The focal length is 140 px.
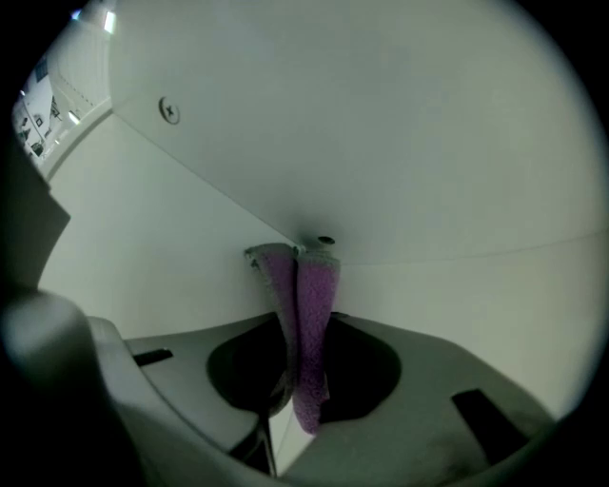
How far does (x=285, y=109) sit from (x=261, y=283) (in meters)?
0.120

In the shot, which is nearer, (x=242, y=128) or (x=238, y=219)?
(x=242, y=128)

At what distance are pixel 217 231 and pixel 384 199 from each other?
0.106 m

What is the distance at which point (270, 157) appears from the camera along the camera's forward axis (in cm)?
6.6

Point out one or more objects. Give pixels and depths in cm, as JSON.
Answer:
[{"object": "purple cloth", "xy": [310, 303], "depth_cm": 8.3}]

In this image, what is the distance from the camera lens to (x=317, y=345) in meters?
0.080

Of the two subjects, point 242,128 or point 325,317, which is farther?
point 325,317

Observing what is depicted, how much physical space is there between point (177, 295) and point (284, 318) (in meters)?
0.067

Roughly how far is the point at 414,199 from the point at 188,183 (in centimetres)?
13.5

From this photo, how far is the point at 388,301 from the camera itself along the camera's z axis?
0.112 m

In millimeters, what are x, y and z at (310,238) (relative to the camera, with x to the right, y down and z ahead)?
(6, -3, 128)

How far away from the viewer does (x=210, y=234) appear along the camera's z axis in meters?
0.087

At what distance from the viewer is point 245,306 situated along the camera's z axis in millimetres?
98

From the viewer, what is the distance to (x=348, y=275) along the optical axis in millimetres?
150

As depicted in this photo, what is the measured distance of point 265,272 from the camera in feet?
0.276

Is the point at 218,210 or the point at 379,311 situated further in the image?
the point at 379,311

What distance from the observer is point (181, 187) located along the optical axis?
7.2cm

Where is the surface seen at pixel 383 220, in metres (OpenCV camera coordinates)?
(0.050, -0.013, 0.084)
